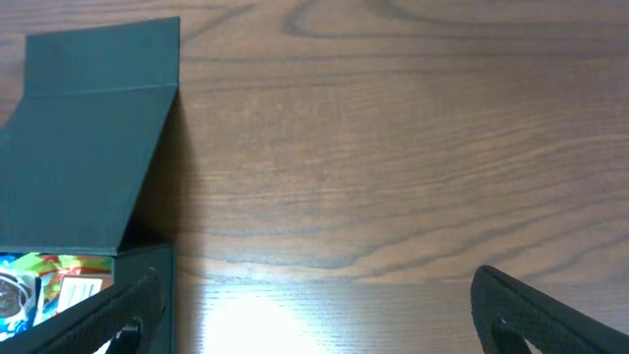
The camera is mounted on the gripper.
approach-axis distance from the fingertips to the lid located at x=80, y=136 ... 24.0 cm
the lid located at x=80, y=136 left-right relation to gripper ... left
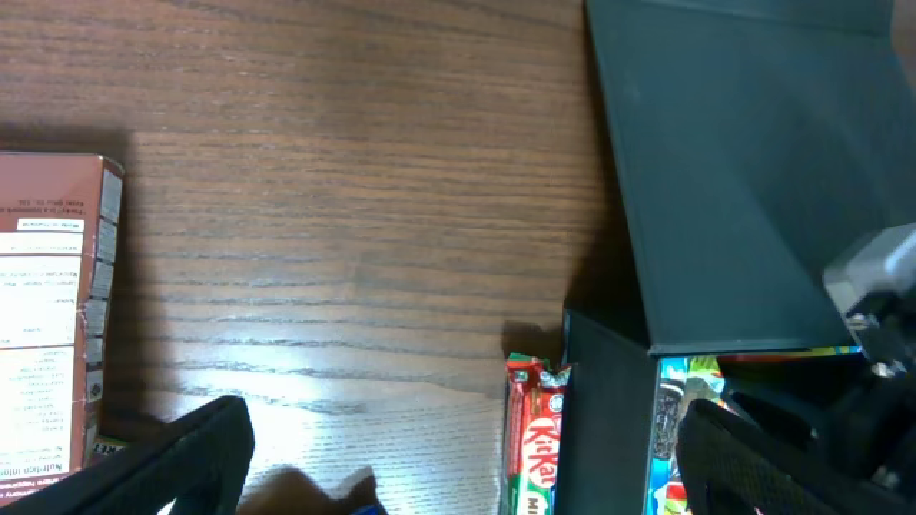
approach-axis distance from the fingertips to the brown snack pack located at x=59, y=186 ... 10.0 cm
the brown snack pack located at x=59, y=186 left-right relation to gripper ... left
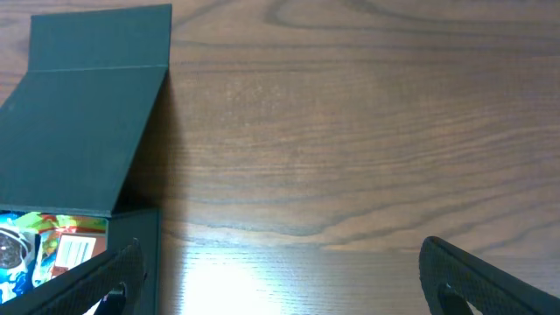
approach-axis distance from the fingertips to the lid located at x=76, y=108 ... 24.3 cm
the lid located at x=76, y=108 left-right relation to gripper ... left
